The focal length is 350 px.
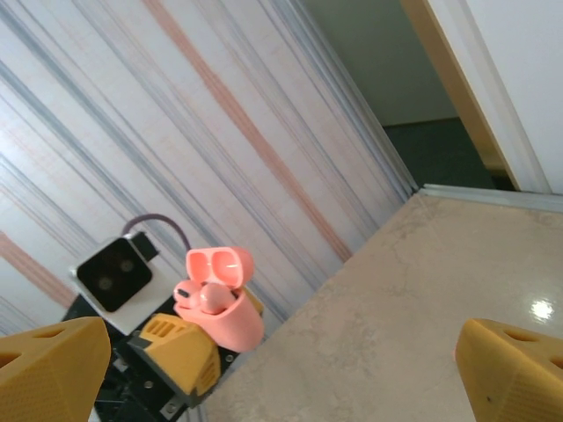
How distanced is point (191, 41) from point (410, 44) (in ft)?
8.016

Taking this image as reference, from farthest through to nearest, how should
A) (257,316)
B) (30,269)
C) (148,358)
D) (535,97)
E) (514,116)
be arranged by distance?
1. (30,269)
2. (514,116)
3. (535,97)
4. (148,358)
5. (257,316)

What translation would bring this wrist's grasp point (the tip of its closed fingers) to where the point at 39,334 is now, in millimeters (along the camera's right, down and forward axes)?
(-57, -5, -14)

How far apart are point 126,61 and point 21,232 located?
1.294ft

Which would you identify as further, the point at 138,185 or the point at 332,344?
the point at 138,185

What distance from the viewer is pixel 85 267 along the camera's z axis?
0.227 m

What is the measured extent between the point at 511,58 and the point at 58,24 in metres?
0.805

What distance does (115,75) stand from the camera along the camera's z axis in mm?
688

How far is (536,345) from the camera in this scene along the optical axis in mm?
75

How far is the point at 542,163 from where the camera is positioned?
658 millimetres

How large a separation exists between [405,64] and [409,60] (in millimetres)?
73

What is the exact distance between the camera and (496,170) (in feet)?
2.487

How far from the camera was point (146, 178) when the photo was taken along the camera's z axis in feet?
2.406

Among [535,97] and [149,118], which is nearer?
[535,97]

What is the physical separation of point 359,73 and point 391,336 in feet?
10.644

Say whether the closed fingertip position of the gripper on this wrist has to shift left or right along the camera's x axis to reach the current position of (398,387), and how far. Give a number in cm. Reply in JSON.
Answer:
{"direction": "right", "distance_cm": 17.4}

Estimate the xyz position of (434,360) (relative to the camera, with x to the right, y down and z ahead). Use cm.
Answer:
(22.7, 22.2, 50.4)

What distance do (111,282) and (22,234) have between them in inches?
22.98

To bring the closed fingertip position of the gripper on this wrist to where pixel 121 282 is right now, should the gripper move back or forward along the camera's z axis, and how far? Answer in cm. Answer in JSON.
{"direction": "forward", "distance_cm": 14.7}

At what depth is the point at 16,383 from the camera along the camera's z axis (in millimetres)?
64

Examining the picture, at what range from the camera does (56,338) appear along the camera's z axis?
0.078 m

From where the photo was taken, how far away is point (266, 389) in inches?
26.56

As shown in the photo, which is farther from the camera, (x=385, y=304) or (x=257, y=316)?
(x=385, y=304)

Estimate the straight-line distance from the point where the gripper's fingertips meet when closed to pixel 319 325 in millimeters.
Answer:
668

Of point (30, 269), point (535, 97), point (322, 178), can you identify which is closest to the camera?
point (535, 97)

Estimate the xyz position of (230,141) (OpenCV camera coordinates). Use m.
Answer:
(-0.111, -0.151, 0.781)

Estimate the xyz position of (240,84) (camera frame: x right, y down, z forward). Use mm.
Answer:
(-86, -277, 771)
